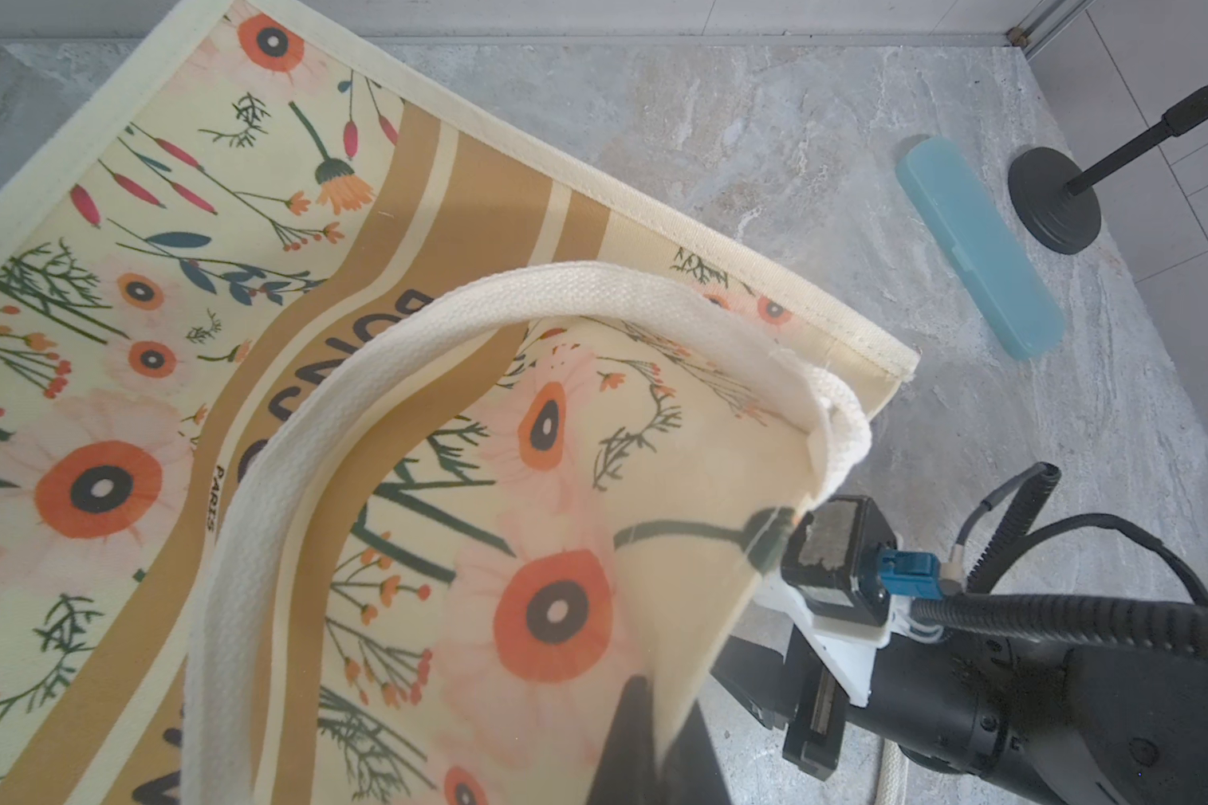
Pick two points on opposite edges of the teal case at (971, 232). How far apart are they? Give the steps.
Physical span ≈ 21.8 cm
Edges: (917, 146), (1046, 350)
Apparent span = √((1046 - 917)² + (350 - 146)²) = 241 px
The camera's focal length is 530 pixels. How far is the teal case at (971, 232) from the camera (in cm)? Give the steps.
Depth = focal length × physical span / apparent span = 530 × 21.8 / 241 = 47.9 cm
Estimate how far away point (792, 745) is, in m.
0.243
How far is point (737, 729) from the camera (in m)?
0.331
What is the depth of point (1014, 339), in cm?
48.6
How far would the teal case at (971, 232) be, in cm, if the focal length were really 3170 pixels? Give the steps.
Depth = focal length × physical span / apparent span = 3170 × 21.8 / 241 = 286.7 cm
